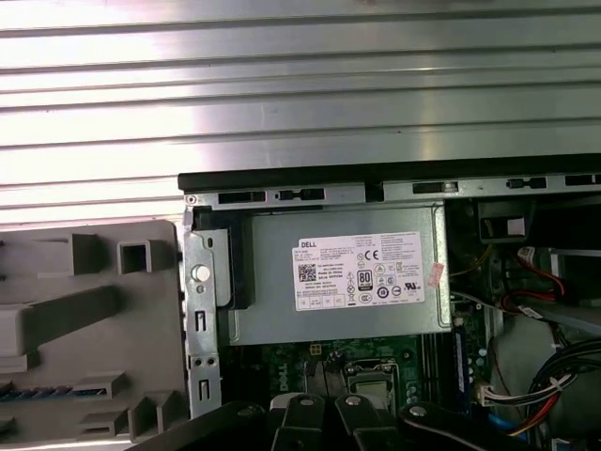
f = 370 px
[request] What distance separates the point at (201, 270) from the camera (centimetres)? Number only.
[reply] 20.8
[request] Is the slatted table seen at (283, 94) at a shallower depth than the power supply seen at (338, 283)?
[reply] No.
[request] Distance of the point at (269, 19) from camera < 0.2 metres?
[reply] No.
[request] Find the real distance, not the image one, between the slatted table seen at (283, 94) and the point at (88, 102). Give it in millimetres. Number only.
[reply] 201
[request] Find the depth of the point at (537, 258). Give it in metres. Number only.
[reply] 0.307
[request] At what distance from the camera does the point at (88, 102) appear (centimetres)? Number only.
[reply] 38.0
